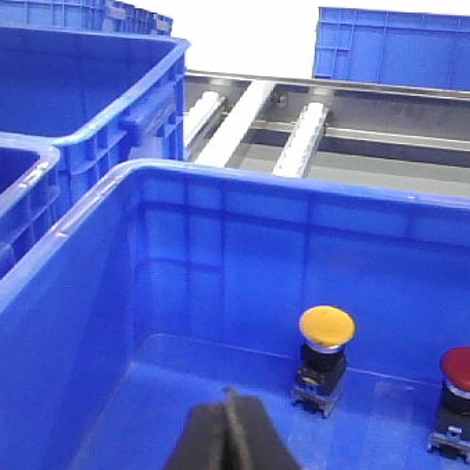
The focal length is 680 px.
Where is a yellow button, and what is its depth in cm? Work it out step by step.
Location: (326, 323)
Edge pixels: (300, 326), (354, 326)
Apparent size = 354 - 300 = 54 px
Real size ~ 3.8 cm
Distance from the camera = focal length * real size / apparent size = 680 * 3.8 / 54 = 47.9 cm
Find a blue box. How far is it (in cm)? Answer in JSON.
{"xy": [366, 46], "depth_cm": 148.7}
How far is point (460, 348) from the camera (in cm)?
46.3
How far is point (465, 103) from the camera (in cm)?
109.2
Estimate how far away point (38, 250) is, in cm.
41.2
